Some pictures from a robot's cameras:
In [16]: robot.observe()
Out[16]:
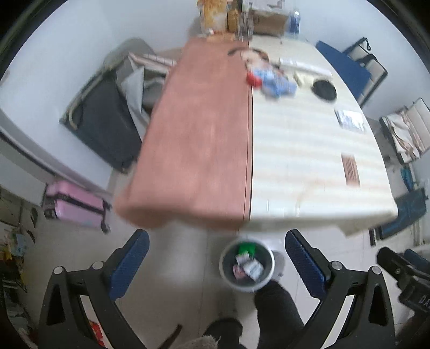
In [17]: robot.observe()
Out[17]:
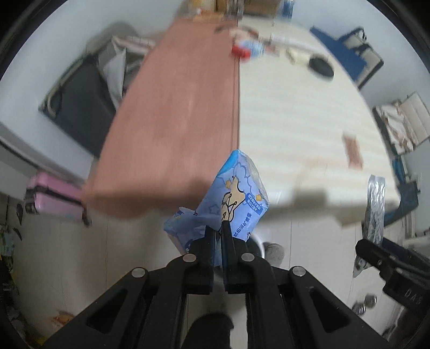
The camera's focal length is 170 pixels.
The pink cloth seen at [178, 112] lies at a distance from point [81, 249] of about 1.23 metres.
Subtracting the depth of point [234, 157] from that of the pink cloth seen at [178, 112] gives 0.12 metres.
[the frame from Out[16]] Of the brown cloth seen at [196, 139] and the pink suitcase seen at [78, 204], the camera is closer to the brown cloth.
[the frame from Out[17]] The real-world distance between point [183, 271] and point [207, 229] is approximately 0.05 metres.
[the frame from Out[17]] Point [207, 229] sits 0.11 metres from the camera.
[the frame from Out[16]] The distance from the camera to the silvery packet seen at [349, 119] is 0.34 metres.
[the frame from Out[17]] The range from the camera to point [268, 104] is 0.28 metres.
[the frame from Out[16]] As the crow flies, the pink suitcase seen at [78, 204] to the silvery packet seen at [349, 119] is 1.33 metres.
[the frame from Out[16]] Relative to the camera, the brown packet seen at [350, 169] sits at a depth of 0.29 metres.
